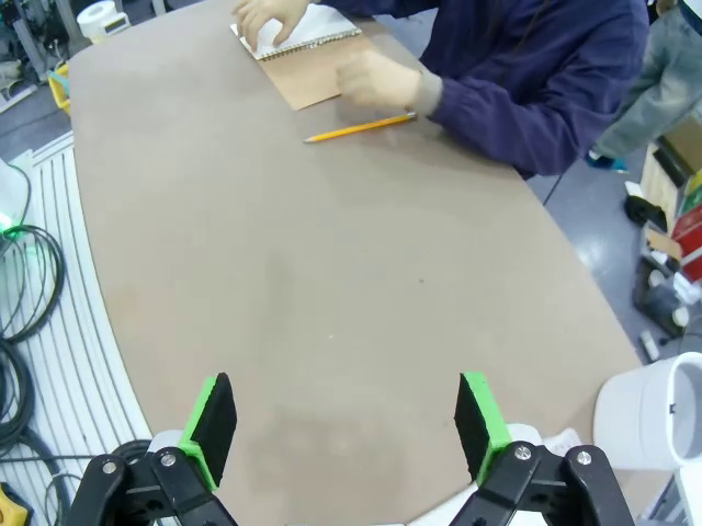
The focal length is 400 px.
The distance from the camera to point 384,432 is 41 centimetres.
The image puts point 643,430 at a depth of 33 centimetres.
Measured from the camera, point 378,484 is 39 centimetres away.
The depth of point 339,20 is 66 centimetres.
The range from the camera to point 641,339 is 145 centimetres.
